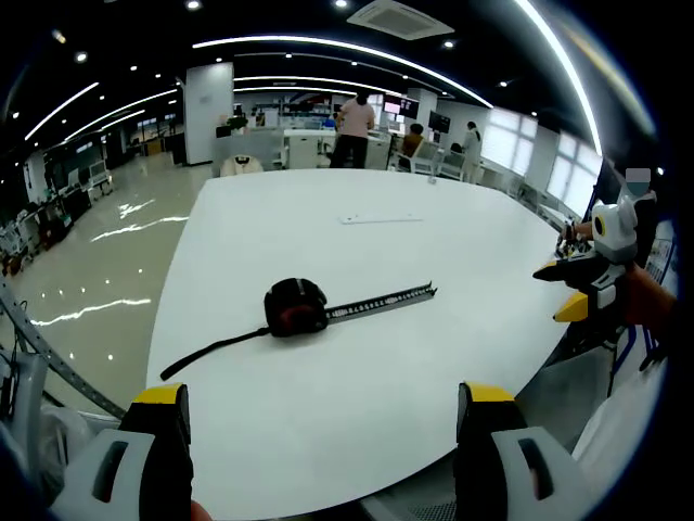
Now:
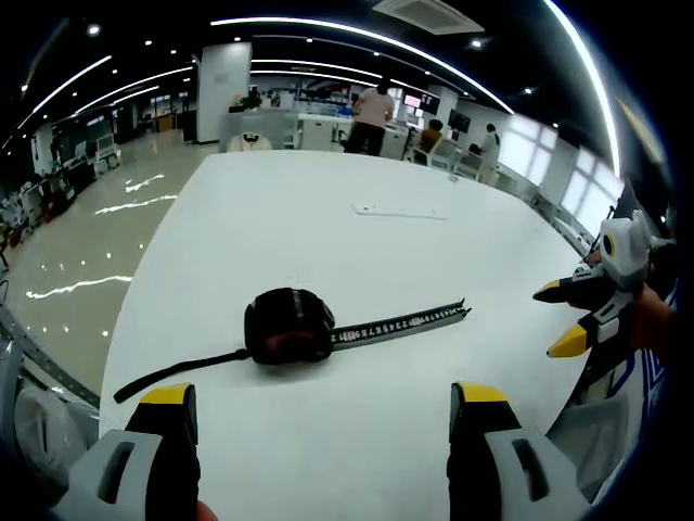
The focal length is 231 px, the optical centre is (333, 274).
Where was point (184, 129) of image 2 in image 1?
[174, 152]
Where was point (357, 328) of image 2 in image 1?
[345, 307]
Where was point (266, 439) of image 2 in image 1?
[284, 388]
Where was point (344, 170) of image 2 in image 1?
[331, 185]
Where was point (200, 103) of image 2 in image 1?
[187, 125]
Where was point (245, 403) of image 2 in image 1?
[267, 365]
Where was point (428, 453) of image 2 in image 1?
[409, 396]
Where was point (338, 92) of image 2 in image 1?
[321, 104]
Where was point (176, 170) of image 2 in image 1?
[170, 194]
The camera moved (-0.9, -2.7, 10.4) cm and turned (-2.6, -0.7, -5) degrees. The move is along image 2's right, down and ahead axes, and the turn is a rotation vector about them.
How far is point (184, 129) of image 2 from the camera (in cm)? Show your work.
Match in image 1: (174, 152)
Lens distortion: too large to triangulate
Estimated depth ≈ 377.8 cm
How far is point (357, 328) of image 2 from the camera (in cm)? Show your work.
Match in image 1: (345, 307)
Lens distortion: small
Corrected for the turn = (345, 307) rotated by (2.6, 0.7, 5) degrees = (345, 297)
Shift in y = 297 - 328 = -31 px
Pixels from centre = 297 - 274 = 23 px
Depth = (focal length × move down - pixels from centre × move ahead) / shift = (231 × (-2.7) - 23 × 10.4) / (-31) = (-623.7 - 239.2) / (-31) = -862.9 / (-31) = 27.8 cm
